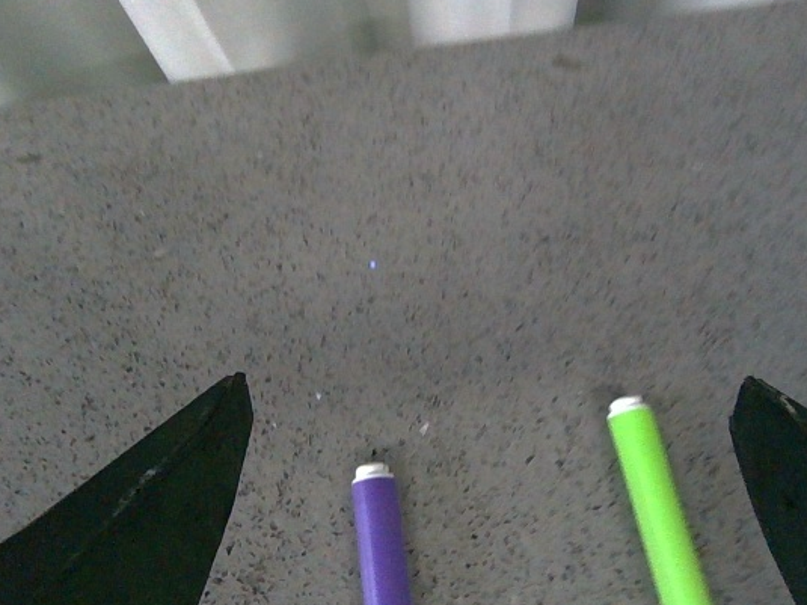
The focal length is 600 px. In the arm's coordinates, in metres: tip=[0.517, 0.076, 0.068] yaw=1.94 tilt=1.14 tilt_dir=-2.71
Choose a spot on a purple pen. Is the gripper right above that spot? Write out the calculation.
Purple pen: pixel (388, 604)
Going straight down, the gripper lands at: (497, 551)
Offset right in the image ≈ -0.036 m
Offset up in the image ≈ -0.017 m
Image right, in the arm's axes = (cos(yaw), sin(yaw)) = (cos(1.94), sin(1.94)) = (-0.361, 0.933)
Image up, in the arm's axes = (-sin(yaw), cos(yaw)) = (-0.933, -0.361)
Move = offset right × image right + offset up × image up = -0.036 × (-0.361, 0.933) + (-0.017) × (-0.933, -0.361) = (0.029, -0.027) m
Target = tip + move = (0.517, 0.076) + (0.029, -0.027) = (0.546, 0.049) m
Length of the move = √(0.029² + (-0.027)²) = 0.040 m
Lined up (within 0.02 m)? 0.040 ≥ 0.02, so no
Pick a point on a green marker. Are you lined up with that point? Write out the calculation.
Green marker: pixel (679, 583)
Going straight down, the gripper lands at: (497, 551)
Offset right in the image ≈ 0.058 m
Offset up in the image ≈ -0.012 m
Image right, in the arm's axes = (cos(yaw), sin(yaw)) = (cos(1.94), sin(1.94)) = (-0.361, 0.933)
Image up, in the arm's axes = (-sin(yaw), cos(yaw)) = (-0.933, -0.361)
Move = offset right × image right + offset up × image up = 0.058 × (-0.361, 0.933) + (-0.012) × (-0.933, -0.361) = (-0.010, 0.058) m
Target = tip + move = (0.517, 0.076) + (-0.010, 0.058) = (0.507, 0.134) m
Length of the move = √((-0.010)² + 0.058²) = 0.059 m
Lined up (within 0.02 m)? 0.059 ≥ 0.02, so no
